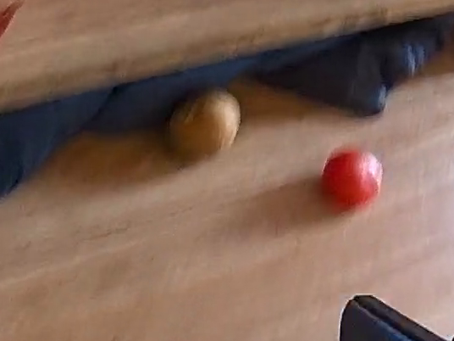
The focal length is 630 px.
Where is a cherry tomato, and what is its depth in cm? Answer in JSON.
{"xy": [354, 175], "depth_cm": 24.5}
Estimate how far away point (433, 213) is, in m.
0.253
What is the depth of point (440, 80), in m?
0.304
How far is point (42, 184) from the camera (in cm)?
25.0
